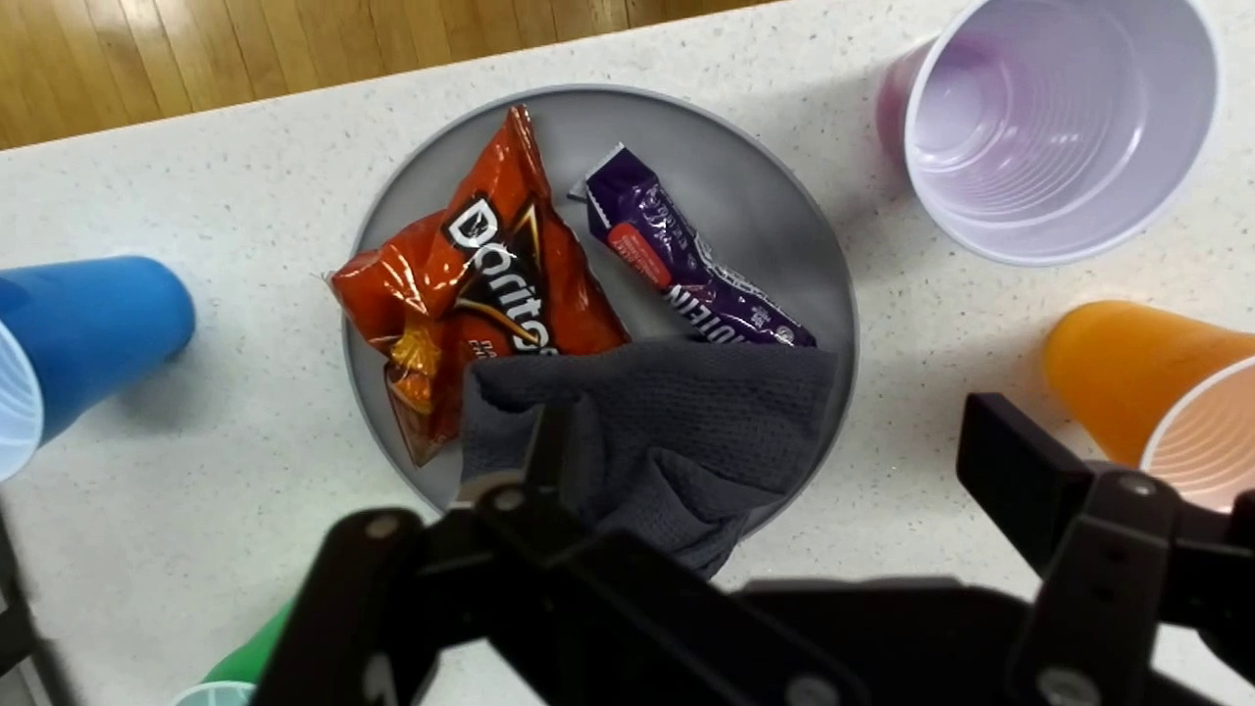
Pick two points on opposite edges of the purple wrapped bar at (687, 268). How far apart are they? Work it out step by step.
Physical size ≈ 11.2 cm
Endpoints: (592, 172), (760, 343)
Size in pixels = √((760 - 592)² + (343 - 172)²) = 240 px
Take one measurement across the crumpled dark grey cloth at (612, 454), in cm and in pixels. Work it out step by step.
Physical size ≈ 16.6 cm
Endpoints: (463, 447), (818, 465)
Size in pixels = √((818 - 463)² + (465 - 447)²) = 355 px
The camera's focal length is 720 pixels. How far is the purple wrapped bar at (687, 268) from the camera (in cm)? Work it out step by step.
Depth = focal length · physical size / size in pixels = 720 · 11.2 / 240 = 33.6 cm
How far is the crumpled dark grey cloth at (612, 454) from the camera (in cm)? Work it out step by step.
Depth = focal length · physical size / size in pixels = 720 · 16.6 / 355 = 33.7 cm
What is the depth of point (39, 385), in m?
0.28
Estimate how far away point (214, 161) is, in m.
0.36
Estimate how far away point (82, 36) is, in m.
1.19
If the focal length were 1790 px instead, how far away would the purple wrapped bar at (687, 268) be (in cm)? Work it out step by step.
Depth = focal length · physical size / size in pixels = 1790 · 11.2 / 240 = 83.5 cm
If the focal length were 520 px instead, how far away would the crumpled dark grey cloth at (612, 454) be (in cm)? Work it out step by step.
Depth = focal length · physical size / size in pixels = 520 · 16.6 / 355 = 24.3 cm
